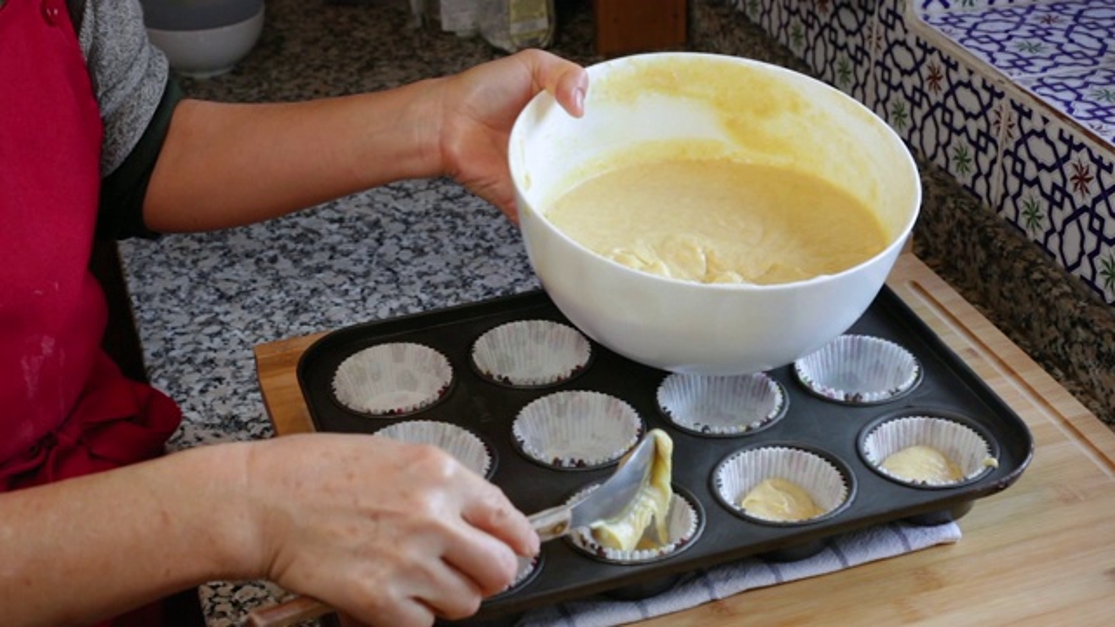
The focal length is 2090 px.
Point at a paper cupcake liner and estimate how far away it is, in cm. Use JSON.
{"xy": [934, 438], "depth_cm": 110.5}
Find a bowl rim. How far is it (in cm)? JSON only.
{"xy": [737, 61], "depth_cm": 117.1}
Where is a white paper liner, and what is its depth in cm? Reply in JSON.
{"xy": [577, 429], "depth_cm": 113.4}
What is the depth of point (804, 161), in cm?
118.2
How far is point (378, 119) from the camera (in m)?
1.243
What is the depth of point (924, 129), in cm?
135.6
